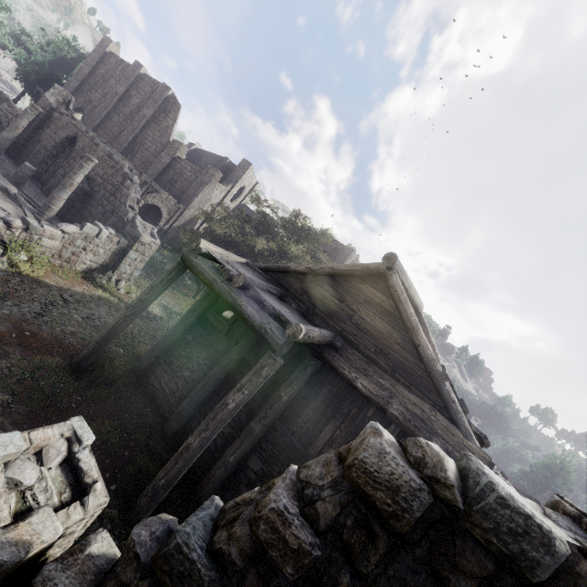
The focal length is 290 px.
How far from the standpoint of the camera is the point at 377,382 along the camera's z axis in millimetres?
7750

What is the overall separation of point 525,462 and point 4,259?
63.8 meters

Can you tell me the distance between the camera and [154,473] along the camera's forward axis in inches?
302

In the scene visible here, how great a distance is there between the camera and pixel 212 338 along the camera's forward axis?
10070 mm

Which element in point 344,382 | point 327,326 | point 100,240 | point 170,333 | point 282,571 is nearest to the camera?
point 282,571

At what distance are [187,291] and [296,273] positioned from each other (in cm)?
1634

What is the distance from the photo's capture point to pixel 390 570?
2498 mm

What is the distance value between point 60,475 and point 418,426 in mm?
6855

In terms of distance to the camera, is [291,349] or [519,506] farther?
[291,349]

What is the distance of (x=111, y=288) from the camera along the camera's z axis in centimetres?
1466

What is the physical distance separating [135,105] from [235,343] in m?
35.6

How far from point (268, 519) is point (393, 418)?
5334mm

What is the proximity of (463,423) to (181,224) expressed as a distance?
31630 mm

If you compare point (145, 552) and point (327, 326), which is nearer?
point (145, 552)

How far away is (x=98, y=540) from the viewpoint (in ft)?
11.9

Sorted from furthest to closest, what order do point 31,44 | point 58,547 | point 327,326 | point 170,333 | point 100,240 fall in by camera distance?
point 31,44 > point 100,240 > point 170,333 > point 327,326 > point 58,547

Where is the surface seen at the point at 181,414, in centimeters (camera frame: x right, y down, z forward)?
(-345, 370, 902)

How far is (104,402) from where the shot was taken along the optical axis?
27.9 feet

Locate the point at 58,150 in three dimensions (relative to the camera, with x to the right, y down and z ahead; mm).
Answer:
(-15668, -9499, 19547)

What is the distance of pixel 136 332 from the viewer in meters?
13.0

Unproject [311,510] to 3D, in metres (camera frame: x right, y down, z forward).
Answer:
(0.17, 2.02, 2.73)

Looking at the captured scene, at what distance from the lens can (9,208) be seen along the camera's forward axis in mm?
12859

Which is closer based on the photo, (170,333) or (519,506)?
(519,506)
